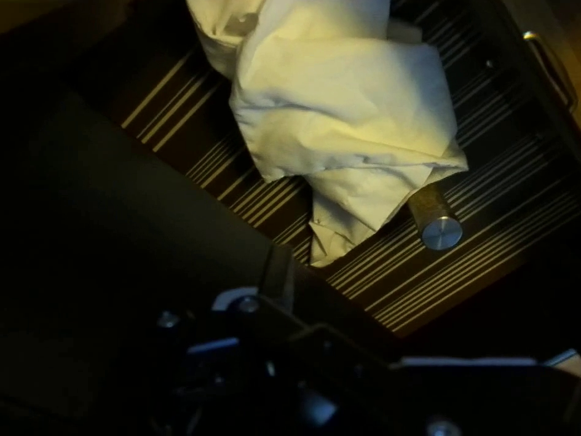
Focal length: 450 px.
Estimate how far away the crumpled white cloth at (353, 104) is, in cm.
43.1
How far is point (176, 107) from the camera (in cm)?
47.6
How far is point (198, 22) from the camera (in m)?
0.34
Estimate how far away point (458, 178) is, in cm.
55.0
